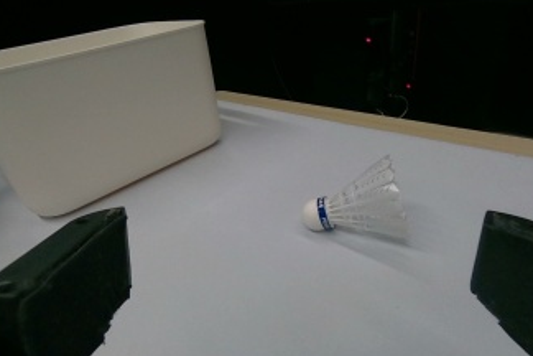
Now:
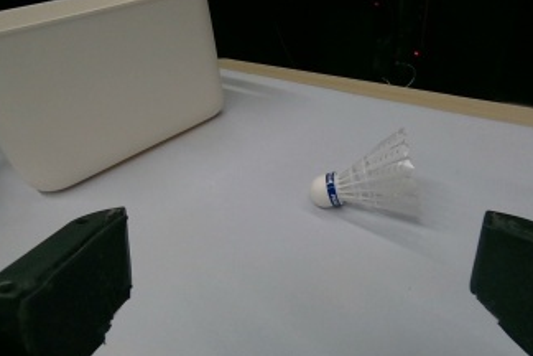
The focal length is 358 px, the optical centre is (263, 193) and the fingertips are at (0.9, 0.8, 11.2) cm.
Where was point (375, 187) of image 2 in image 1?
[364, 210]
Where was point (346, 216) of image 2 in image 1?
[337, 239]
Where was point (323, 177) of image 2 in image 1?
[314, 201]
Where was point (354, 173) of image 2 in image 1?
[344, 197]
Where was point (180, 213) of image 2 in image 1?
[177, 236]
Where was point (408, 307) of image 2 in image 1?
[399, 325]
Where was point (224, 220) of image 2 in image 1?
[219, 243]
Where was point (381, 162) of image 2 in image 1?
[368, 186]
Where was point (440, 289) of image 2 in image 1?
[429, 307]
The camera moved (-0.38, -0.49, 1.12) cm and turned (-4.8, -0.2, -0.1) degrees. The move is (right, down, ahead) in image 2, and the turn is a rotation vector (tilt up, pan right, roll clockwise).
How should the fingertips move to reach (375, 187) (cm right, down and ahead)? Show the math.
Same point in image 1: (364, 210)
Lens distortion: small
Without the rotation = (364, 210) rotated by (4.8, 0.2, 0.1) degrees = (365, 180)
Disparity in x = 365 - 375 = -10 px
Pixels from centre = 365 - 263 = 102 px
Depth = (focal length * move right - pixels from centre * move ahead) / disparity = (358 * (-0.38) - 102 * 1.12) / (-10) = (-136.04 - 114.24) / (-10) = -250.28 / (-10) = 25.0 cm
Right of the camera = (x - centre x) * depth / focal length = (375 - 263) * 25.0 / 358 = 7.8 cm
Down from the camera = (y - centre y) * depth / focal length = (187 - 193) * 25.0 / 358 = -0.4 cm
From the fingertips = (right, down, depth) - fingertips = (7.8, -0.4, 25.0) - (0.9, 0.8, 11.2) = (6.9, -1.2, 13.8) cm
If I closed now, would that point be between the fingertips? no
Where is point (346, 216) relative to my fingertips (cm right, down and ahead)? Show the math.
Same point in image 1: (337, 239)
Lens distortion: small
Without the rotation = (337, 239) rotated by (4.8, 0.2, 0.1) degrees = (338, 209)
Disparity in x = 338 - 346 = -8 px, too small to triangulate
Depth ~ 27.0 cm
Right of the camera = (x - centre x) * depth / focal length = (346 - 263) * 27.0 / 358 = 6.3 cm
Down from the camera = (y - centre y) * depth / focal length = (216 - 193) * 27.0 / 358 = 1.7 cm
From the fingertips = (right, down, depth) - fingertips = (6.3, 1.7, 27.0) - (0.9, 0.8, 11.2) = (5.4, 0.9, 15.8) cm
If I closed now, would that point be between the fingertips? no
